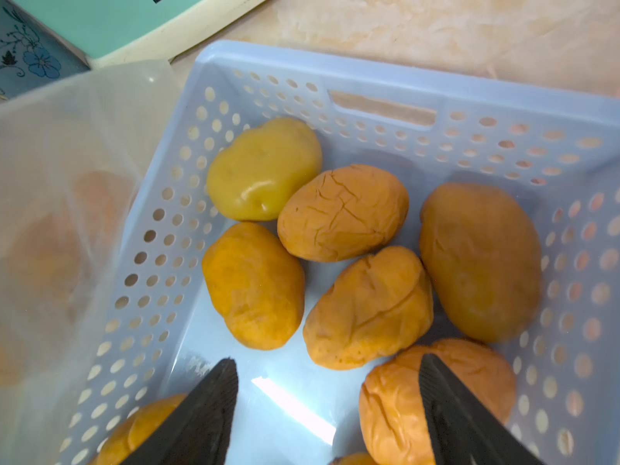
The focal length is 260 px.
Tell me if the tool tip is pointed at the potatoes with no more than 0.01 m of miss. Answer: nope
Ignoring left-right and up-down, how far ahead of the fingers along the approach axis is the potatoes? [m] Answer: 0.082 m
